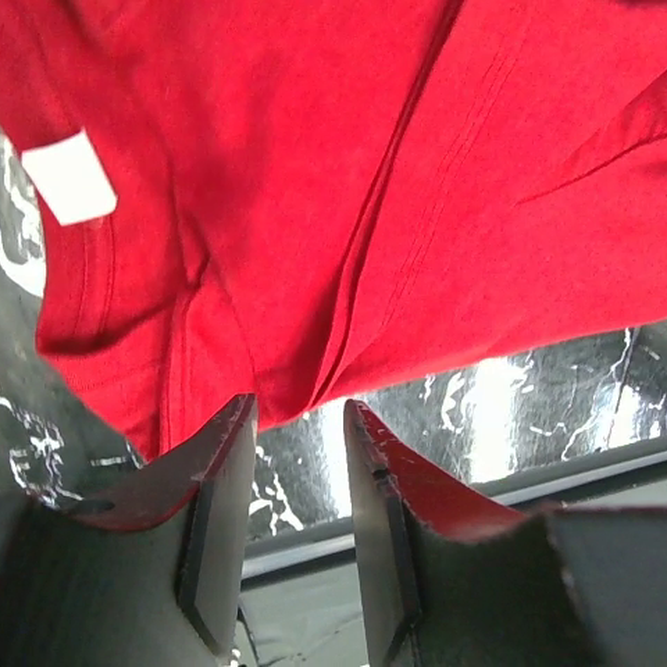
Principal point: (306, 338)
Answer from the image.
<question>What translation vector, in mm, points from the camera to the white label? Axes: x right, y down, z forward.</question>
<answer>(-78, -54, 174)</answer>
